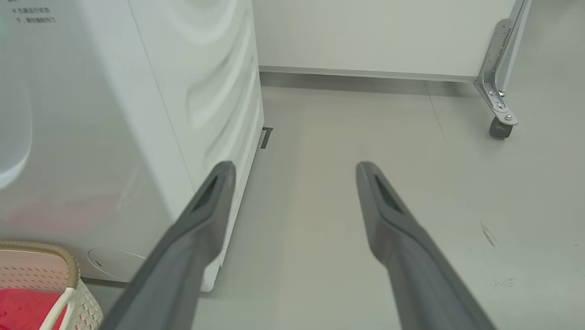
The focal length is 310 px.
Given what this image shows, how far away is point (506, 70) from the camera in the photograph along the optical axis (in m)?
0.83

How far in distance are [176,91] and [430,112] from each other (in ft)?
2.44

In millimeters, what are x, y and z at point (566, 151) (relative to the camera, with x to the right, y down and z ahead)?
(651, -31, 733)

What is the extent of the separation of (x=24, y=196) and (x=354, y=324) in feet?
1.53

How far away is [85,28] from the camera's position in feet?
0.65

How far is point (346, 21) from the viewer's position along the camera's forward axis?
0.79 metres

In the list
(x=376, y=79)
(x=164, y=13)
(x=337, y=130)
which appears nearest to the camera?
(x=164, y=13)

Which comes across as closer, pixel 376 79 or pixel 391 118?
pixel 391 118

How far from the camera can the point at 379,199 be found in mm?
95

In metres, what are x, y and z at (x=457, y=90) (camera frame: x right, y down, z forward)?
(0.500, -0.227, 0.949)

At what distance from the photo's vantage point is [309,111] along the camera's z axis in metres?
0.89

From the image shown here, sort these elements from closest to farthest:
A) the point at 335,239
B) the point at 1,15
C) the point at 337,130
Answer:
the point at 1,15
the point at 335,239
the point at 337,130

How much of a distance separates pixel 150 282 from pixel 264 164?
26.23 inches

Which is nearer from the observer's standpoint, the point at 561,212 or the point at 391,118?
the point at 561,212

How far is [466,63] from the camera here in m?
0.83

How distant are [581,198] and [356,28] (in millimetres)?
624

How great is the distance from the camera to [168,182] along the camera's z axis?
31.9 cm

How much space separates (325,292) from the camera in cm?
50.0

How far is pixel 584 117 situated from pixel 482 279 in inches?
26.06

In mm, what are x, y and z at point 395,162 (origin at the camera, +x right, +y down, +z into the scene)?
(236, -7, 723)

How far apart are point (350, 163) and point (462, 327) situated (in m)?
0.67

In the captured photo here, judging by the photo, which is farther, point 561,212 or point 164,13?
point 561,212

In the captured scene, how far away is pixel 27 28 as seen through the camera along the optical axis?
0.653 feet
